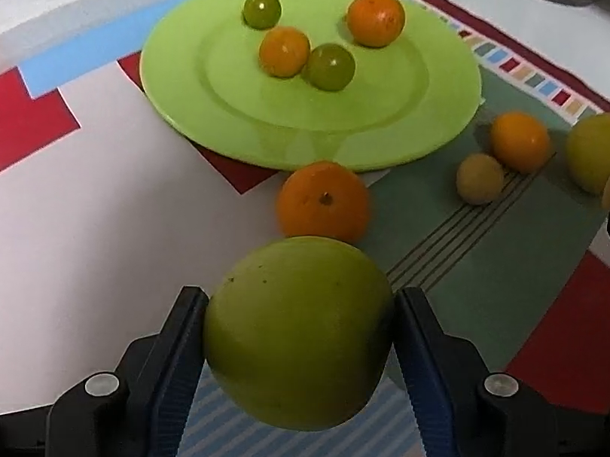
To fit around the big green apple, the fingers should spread 1.7 inches.
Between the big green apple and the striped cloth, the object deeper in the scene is the striped cloth.
